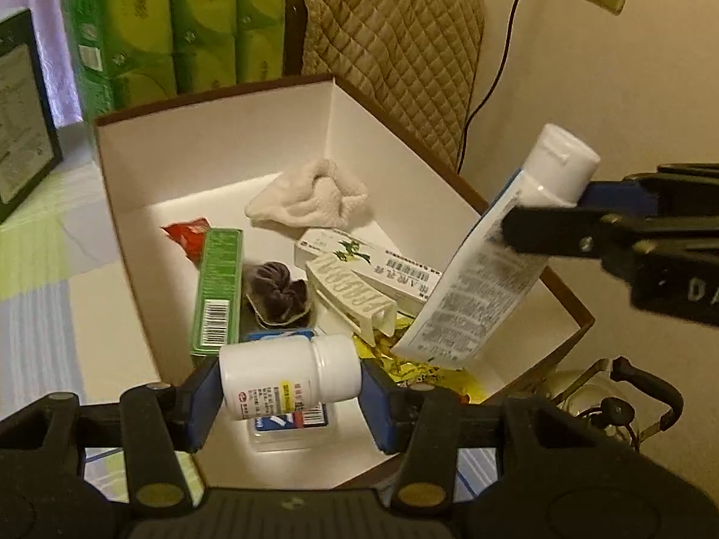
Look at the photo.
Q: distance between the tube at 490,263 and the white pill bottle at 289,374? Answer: 10.2 centimetres
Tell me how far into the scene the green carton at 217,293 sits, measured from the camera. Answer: 31.2 centimetres
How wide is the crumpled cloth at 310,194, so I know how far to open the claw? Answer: 5.8 centimetres
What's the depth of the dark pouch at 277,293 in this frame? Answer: 33.5 centimetres
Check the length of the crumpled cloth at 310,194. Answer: 10.1 centimetres
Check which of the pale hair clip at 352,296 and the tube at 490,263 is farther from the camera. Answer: The pale hair clip
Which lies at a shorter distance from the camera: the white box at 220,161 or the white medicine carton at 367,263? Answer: The white medicine carton
